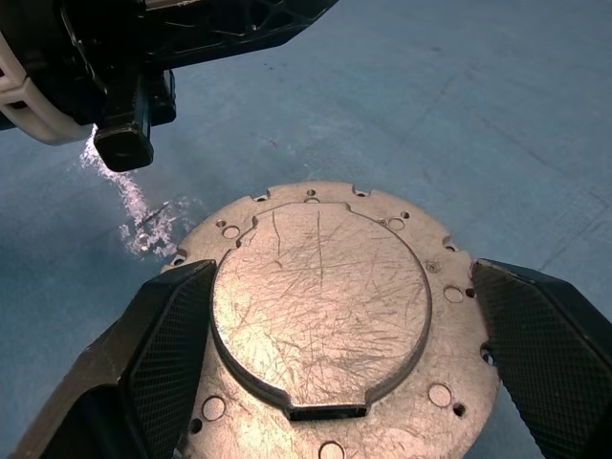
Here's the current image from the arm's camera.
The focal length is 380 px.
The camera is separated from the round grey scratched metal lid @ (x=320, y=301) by 3.6 inches.
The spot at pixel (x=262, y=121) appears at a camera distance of 8.9 inches.
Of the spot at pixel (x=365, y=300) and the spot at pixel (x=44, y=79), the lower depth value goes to the spot at pixel (x=365, y=300).
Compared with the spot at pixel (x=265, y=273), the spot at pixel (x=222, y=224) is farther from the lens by 0.8 inches.
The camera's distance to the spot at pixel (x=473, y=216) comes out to 6.6 inches.
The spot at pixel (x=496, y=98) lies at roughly 8.8 inches from the camera.
